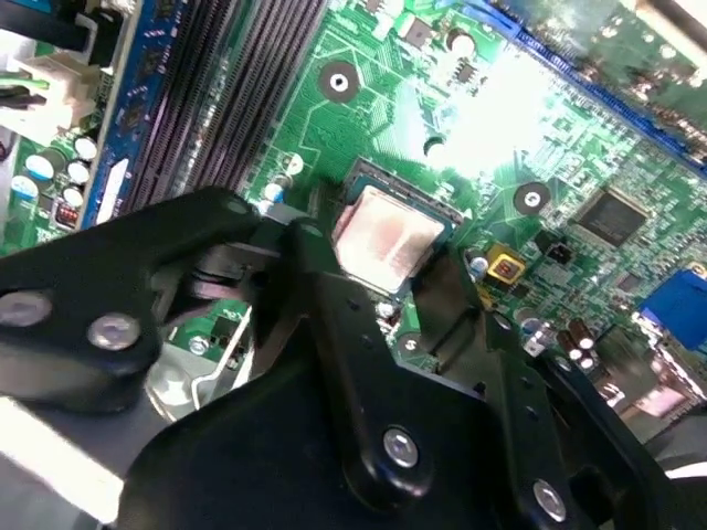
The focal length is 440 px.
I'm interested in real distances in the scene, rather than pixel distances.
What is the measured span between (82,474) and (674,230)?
184 mm

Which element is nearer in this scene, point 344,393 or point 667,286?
point 344,393

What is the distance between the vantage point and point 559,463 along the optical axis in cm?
7.7

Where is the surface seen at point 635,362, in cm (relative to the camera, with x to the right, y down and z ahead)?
(10.8, 3.8, 16.4)

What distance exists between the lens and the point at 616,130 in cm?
13.6

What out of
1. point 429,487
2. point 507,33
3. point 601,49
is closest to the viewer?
point 429,487

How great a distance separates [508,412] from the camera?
83 mm

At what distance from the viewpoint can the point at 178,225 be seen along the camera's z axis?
0.304 feet

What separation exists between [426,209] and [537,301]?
6.3 cm

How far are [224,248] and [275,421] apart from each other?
4.5 cm

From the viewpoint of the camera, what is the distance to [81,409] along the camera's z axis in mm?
64

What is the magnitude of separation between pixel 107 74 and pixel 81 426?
0.350 ft

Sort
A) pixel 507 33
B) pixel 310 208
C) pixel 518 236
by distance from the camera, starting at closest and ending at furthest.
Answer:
pixel 507 33 → pixel 310 208 → pixel 518 236

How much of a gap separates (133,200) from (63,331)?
90 millimetres

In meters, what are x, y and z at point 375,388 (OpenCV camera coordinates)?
(0.004, 0.021, 0.072)

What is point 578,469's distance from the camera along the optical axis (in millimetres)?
98

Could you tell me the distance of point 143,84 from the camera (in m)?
0.11

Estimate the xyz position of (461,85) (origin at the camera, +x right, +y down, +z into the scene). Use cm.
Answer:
(3.2, -5.2, 12.9)

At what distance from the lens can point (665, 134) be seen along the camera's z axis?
0.13m

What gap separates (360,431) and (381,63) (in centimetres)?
10.3

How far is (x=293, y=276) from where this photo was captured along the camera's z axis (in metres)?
0.10

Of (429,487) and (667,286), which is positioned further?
(667,286)

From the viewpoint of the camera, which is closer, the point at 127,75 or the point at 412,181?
the point at 127,75
